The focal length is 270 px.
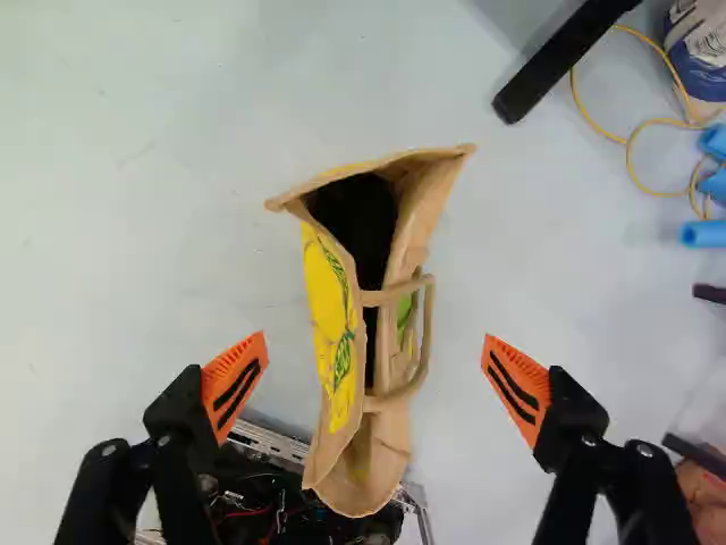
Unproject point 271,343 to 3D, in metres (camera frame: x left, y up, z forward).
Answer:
(0.230, -0.134, 0.608)

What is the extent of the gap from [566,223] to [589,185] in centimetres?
8.6

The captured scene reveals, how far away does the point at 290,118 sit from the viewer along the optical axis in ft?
1.659

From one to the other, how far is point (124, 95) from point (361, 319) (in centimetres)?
62.2

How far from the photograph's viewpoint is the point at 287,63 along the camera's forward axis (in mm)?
486

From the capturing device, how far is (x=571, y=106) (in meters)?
0.527

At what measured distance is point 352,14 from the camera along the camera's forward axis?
0.476 meters

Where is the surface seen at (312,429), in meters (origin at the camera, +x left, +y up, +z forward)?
(0.152, -0.356, 0.661)

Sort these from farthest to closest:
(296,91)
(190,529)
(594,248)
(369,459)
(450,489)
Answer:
(450,489), (594,248), (296,91), (369,459), (190,529)

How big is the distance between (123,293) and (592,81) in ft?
3.402

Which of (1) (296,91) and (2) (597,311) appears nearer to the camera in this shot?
(1) (296,91)

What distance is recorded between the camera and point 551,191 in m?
0.560

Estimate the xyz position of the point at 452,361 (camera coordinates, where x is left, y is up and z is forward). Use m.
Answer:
(-0.178, -0.181, 0.630)

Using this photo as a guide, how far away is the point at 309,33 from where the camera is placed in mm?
478

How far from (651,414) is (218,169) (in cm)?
119.0

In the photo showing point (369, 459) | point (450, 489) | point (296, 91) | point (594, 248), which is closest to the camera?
point (369, 459)

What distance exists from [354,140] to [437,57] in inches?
8.33

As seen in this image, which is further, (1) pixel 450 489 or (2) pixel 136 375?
(1) pixel 450 489

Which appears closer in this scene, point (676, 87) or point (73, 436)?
point (676, 87)

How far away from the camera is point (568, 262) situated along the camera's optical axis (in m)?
0.594

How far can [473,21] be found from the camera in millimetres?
487

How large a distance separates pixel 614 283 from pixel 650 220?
0.500 feet

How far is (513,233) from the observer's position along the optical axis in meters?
0.573
